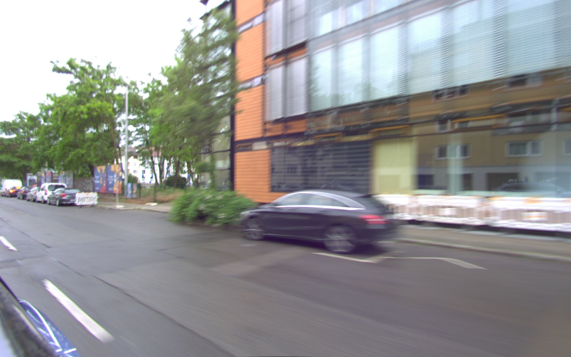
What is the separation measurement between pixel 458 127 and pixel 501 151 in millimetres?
6954

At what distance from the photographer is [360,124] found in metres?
11.5

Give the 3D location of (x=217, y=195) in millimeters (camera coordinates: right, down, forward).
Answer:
(-2672, 743, 12488)

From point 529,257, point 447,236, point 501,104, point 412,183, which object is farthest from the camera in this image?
point 412,183

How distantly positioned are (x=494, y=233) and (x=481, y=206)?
843 millimetres

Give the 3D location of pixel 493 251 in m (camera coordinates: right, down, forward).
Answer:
(6.23, 2.11, 8.68)

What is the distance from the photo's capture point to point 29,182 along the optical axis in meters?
56.6

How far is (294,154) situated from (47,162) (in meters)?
35.3

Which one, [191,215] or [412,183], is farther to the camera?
[191,215]

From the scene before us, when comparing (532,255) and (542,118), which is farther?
(542,118)

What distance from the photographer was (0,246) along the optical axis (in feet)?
30.1

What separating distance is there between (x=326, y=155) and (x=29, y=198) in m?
32.2

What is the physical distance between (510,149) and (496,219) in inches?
294

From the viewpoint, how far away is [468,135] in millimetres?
9244

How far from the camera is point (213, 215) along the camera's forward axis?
35.9 ft

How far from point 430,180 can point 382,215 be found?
18.4 feet

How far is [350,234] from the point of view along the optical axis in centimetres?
633

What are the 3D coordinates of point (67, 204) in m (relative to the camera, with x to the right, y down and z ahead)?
(-16.21, 1.99, 22.49)

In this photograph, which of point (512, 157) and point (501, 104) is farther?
point (512, 157)

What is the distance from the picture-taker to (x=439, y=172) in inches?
462

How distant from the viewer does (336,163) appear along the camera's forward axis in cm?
1233

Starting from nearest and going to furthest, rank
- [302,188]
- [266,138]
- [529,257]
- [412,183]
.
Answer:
[529,257]
[412,183]
[302,188]
[266,138]

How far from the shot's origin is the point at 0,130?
53.7 metres
